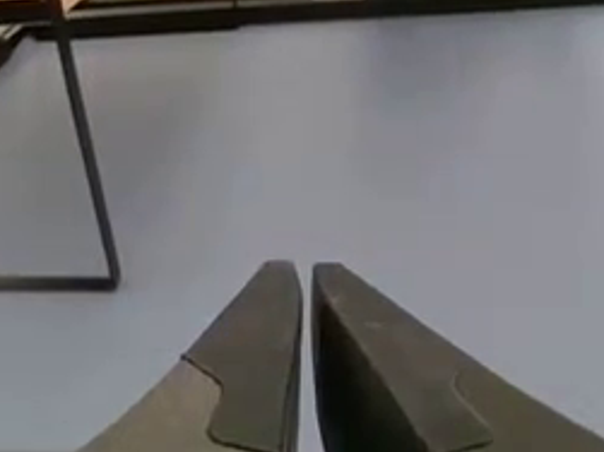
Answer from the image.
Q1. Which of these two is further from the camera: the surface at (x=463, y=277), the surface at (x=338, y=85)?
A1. the surface at (x=338, y=85)

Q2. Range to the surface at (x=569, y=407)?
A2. 12.2 inches

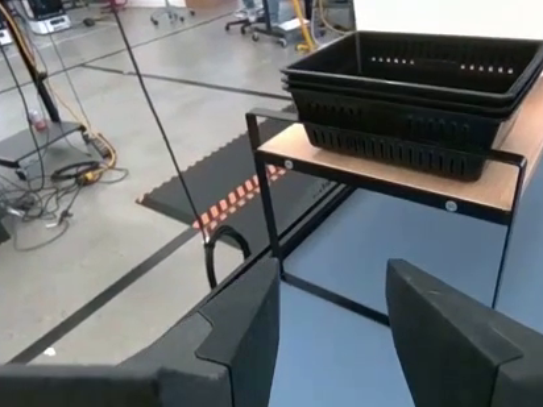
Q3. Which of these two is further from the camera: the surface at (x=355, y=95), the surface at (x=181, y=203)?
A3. the surface at (x=181, y=203)

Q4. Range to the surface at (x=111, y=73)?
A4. 178.7 inches

